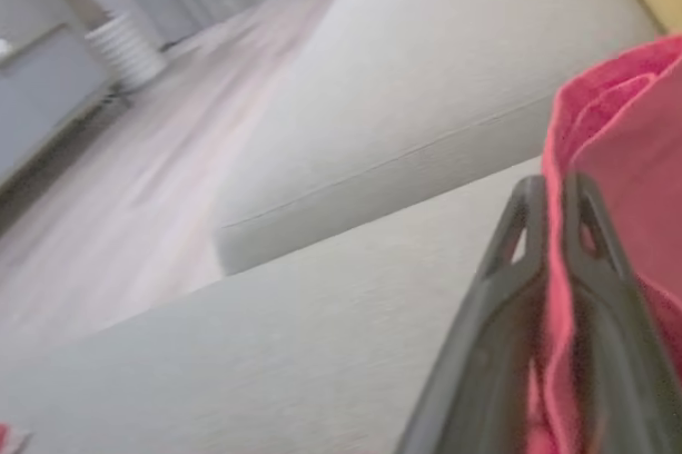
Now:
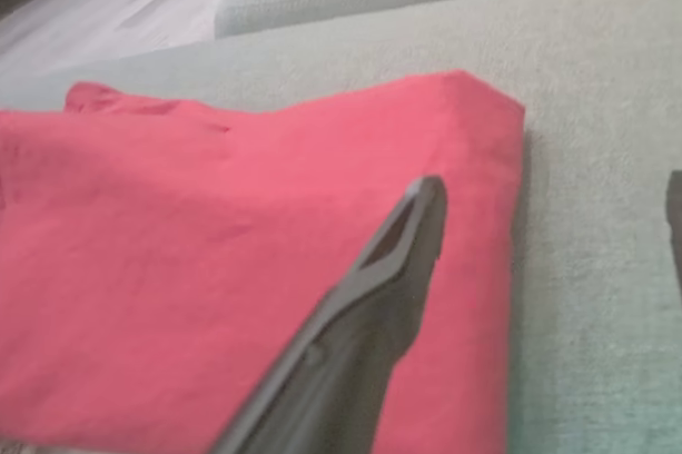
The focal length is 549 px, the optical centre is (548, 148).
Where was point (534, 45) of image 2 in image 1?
hidden
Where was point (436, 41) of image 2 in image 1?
[420, 298]
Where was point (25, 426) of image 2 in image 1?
out of view
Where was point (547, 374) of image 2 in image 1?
out of view
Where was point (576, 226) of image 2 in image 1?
out of view
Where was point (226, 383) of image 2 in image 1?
out of view
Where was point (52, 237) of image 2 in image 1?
out of view
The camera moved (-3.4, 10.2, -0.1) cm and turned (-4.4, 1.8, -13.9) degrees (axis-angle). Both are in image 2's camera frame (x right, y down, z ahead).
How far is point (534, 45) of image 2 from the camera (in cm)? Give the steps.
Match in image 1: hidden, so can't triangulate
Estimated depth ~ 28.9 cm
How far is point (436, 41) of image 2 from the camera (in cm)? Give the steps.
Match in image 1: (420, 298)
Lens distortion: small
Without the rotation = (420, 298) rotated by (4.4, -1.8, 13.9) degrees = (377, 218)
Shift in y = 218 - 41 = 177 px
Pixels from centre = 218 - 148 = 70 px
Depth = (focal length * move down - pixels from centre * move ahead) / shift = (549 * 10.2 - 70 * (-0.1)) / 177 = (5599.8 - (-7)) / 177 = 5606.8 / 177 = 31.7 cm
